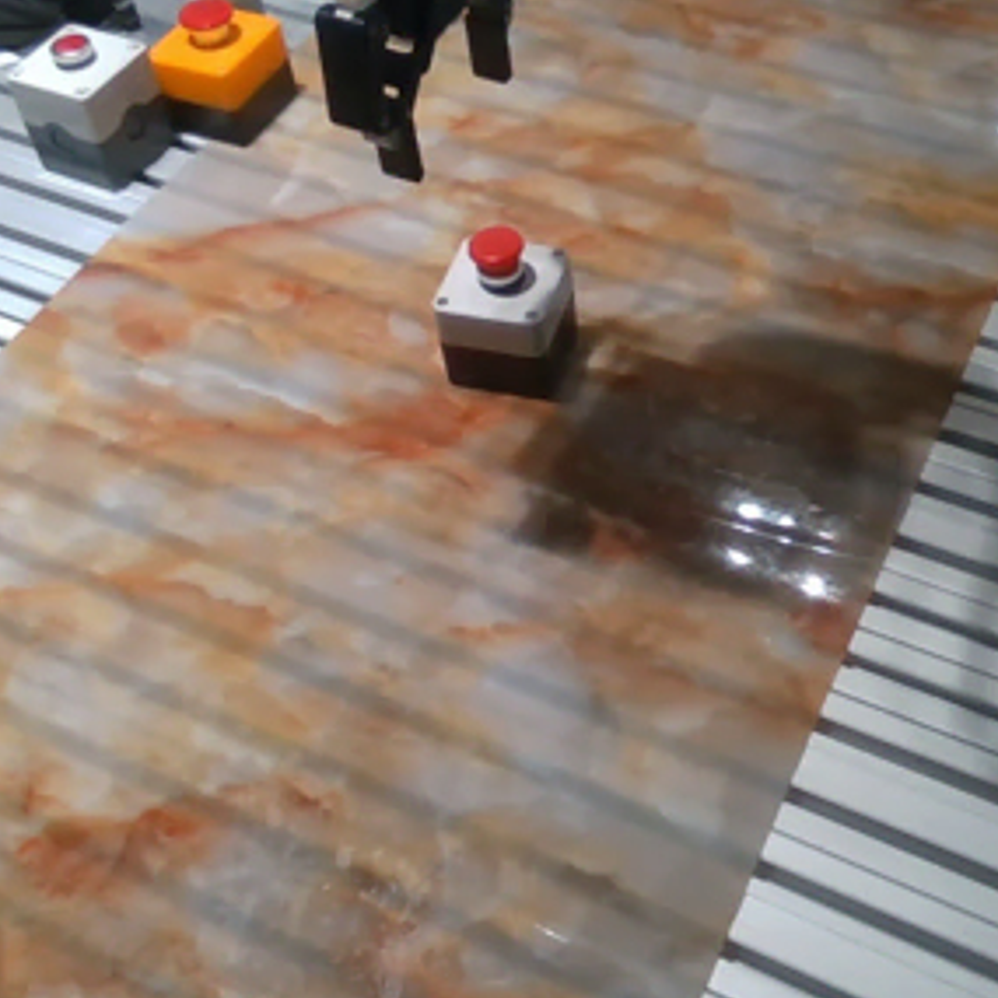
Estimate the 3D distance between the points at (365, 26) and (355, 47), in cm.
1.1
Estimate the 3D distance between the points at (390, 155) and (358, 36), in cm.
8.0
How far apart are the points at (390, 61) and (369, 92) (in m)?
0.033
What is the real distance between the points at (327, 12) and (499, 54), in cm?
13.6
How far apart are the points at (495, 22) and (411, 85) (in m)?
0.084
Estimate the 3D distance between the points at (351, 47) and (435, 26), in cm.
5.3
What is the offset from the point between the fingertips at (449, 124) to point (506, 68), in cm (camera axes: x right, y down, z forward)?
2.8, -3.2, 1.2
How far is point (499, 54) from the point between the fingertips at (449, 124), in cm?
4.6
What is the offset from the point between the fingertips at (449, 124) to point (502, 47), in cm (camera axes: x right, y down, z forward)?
2.7, -4.1, 0.3
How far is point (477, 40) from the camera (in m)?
0.842
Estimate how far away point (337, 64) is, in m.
0.736
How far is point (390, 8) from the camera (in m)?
0.737
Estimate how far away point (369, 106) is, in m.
0.743
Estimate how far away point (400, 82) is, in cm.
76.2
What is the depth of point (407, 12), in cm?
74.7
